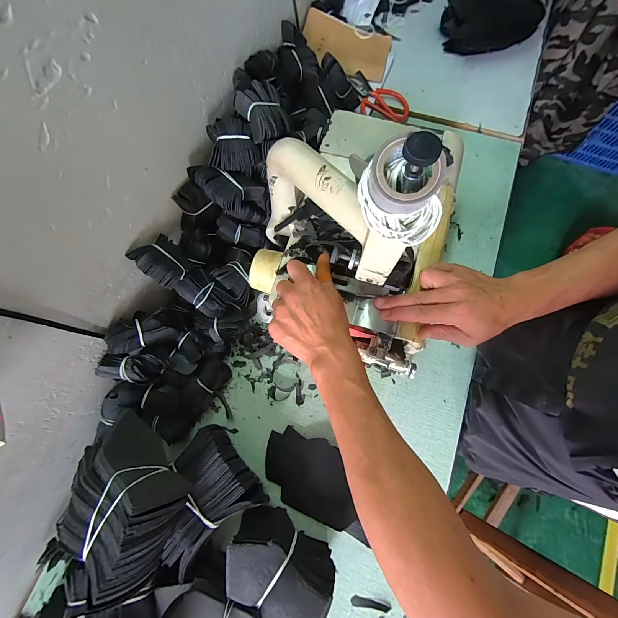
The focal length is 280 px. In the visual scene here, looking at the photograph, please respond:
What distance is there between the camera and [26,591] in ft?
1.316

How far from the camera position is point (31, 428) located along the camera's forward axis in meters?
0.339

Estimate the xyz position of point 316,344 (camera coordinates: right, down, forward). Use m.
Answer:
(0.008, 0.038, 0.304)

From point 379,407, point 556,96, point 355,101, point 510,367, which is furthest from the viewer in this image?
point 556,96

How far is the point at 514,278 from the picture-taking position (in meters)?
0.349

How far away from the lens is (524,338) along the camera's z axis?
374 mm

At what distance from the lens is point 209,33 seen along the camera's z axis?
38.8cm

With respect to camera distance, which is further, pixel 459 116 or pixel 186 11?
pixel 459 116

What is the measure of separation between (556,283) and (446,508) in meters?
0.272

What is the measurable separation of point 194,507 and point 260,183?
48.1cm

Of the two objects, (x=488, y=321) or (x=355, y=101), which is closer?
(x=488, y=321)

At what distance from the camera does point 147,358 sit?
1.330 feet

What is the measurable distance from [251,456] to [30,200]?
0.423 metres

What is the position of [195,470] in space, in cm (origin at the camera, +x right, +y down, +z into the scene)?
(-15.2, 21.7, 38.1)

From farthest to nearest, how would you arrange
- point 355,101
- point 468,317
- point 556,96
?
point 556,96 > point 355,101 > point 468,317

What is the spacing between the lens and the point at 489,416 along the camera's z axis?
40.0 cm

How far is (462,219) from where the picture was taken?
0.553 m

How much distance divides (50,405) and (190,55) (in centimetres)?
48.6

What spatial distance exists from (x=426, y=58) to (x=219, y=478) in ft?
3.044

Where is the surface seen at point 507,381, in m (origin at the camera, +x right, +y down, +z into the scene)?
(0.260, 0.094, 0.371)

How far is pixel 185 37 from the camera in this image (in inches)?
13.98

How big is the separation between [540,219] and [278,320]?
1.555m

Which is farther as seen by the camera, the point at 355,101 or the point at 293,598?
the point at 355,101
